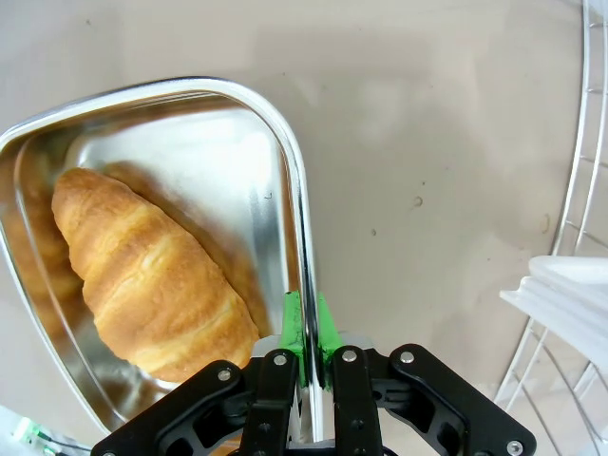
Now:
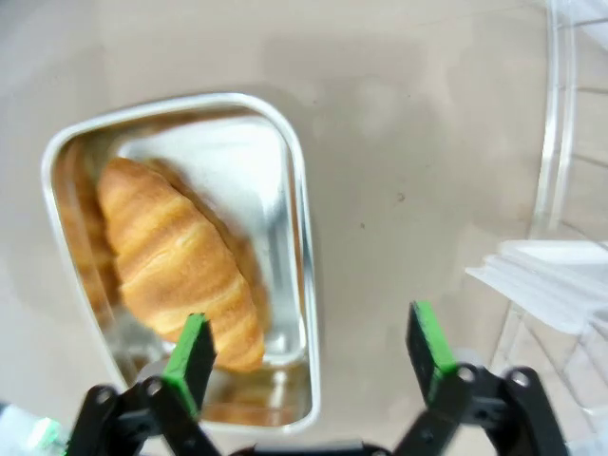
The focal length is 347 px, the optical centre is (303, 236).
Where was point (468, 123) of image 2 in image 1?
[498, 121]
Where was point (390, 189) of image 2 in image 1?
[408, 192]
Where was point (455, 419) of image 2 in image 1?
on the gripper
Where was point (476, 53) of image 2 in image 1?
[510, 45]
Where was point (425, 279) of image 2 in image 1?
[438, 294]
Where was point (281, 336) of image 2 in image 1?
hidden
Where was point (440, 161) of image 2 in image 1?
[465, 163]
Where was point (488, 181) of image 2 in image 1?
[515, 189]
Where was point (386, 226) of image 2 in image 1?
[400, 234]
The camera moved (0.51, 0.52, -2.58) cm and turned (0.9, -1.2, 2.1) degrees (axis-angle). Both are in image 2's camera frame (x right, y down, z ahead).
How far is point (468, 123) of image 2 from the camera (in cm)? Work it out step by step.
Match in image 1: (498, 121)
Lens distortion: too large to triangulate
Depth ≈ 16.5 cm
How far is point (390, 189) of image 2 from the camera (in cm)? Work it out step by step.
Match in image 1: (408, 192)
Lens distortion: small
Without the rotation = (408, 192) rotated by (-0.9, 1.2, -2.1) degrees = (414, 193)
Parallax in x = 414 - 390 = 24 px
Pixels from centre = 414 - 303 = 111 px
Depth = (focal length · move right - pixels from centre · move ahead) / parallax = (347 · 0.51 - 111 · (-2.58)) / 24 = (176.97 - (-286.38)) / 24 = 463.35 / 24 = 19.3 cm
